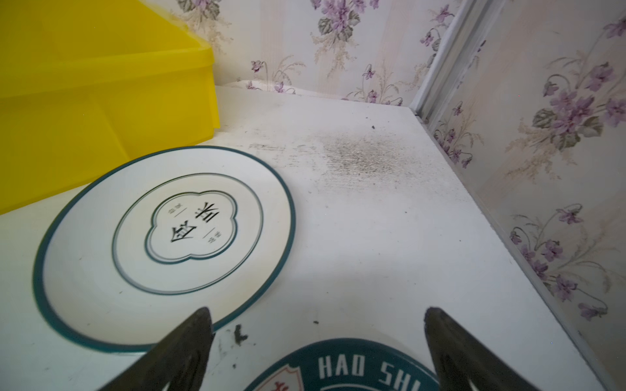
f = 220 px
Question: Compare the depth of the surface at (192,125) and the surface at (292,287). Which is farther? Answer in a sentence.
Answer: Checking the surface at (192,125) against the surface at (292,287), the farther from the camera turns out to be the surface at (192,125).

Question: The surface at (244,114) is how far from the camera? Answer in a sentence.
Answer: The surface at (244,114) appears at a camera distance of 32.8 cm.

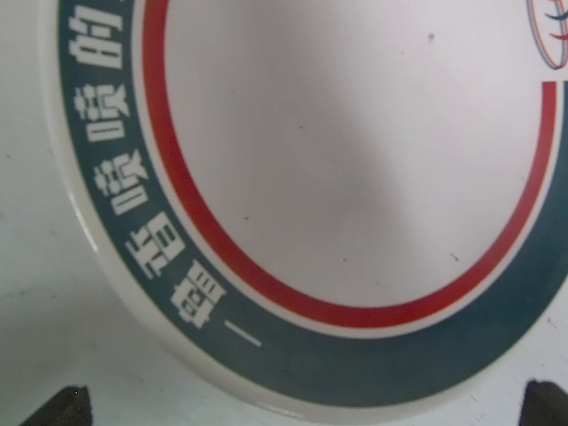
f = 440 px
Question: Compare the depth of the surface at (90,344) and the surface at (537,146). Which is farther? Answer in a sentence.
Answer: Checking the surface at (90,344) against the surface at (537,146), the farther from the camera turns out to be the surface at (537,146).

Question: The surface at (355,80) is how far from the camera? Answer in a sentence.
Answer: The surface at (355,80) appears at a camera distance of 13.0 cm.

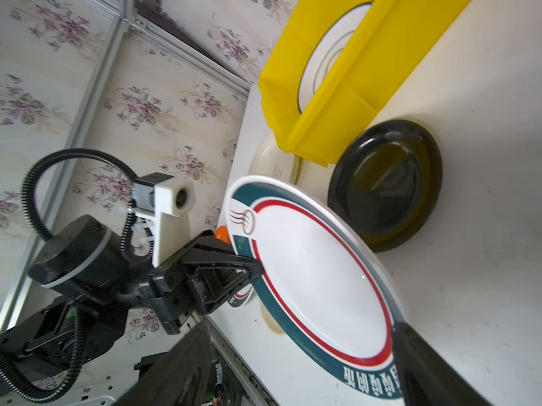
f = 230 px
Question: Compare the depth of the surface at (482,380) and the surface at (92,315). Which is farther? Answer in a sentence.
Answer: Checking the surface at (482,380) against the surface at (92,315), the farther from the camera turns out to be the surface at (92,315).

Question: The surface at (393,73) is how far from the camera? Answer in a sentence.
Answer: The surface at (393,73) appears at a camera distance of 26.7 cm.

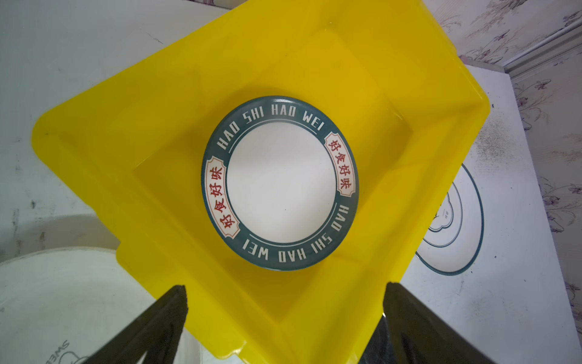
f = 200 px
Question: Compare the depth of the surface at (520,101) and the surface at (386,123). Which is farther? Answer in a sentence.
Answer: Checking the surface at (520,101) against the surface at (386,123), the farther from the camera turns out to be the surface at (520,101).

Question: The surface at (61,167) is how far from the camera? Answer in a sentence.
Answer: The surface at (61,167) appears at a camera distance of 11.2 cm.

